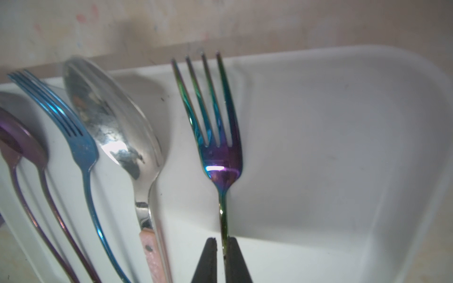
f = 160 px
<question>Which side of the pink handle at pixel x=152, y=255, left or right from the camera's view, is farther from the rainbow-tinted fork at pixel x=220, y=156 for a hand to reach in?
1) right 2) left</question>
<answer>2</answer>
<question>Which of the rainbow-tinted fork at pixel x=220, y=156 or the pink handle at pixel x=152, y=255 would a ball rolled straight from the camera at constant speed take longer to hit, if aimed at each in turn?
1) the rainbow-tinted fork 2) the pink handle</question>
<answer>2</answer>
<question>If this shot were printed on clear film and looked at from the back, would the pink handle at pixel x=152, y=255 appear on the left or right of the rainbow-tinted fork at pixel x=220, y=156?
1) left 2) right</question>
<answer>2</answer>
